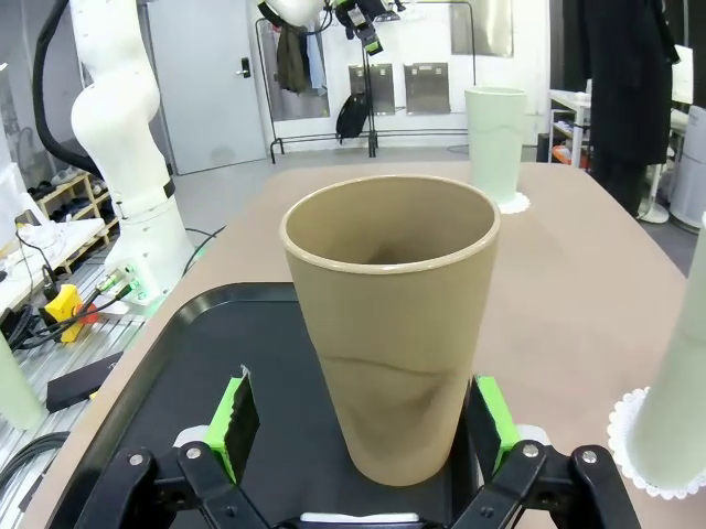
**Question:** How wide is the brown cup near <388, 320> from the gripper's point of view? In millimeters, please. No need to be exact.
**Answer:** 70

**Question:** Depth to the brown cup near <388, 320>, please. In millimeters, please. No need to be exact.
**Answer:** 130

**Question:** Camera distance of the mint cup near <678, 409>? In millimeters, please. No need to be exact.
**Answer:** 155

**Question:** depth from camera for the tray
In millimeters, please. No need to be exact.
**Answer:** 301

